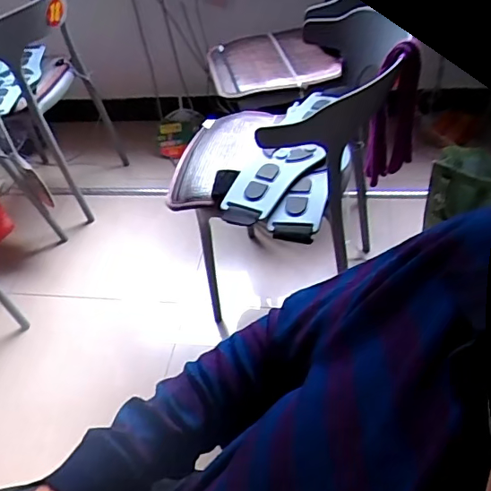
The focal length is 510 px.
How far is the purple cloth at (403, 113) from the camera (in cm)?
105.5
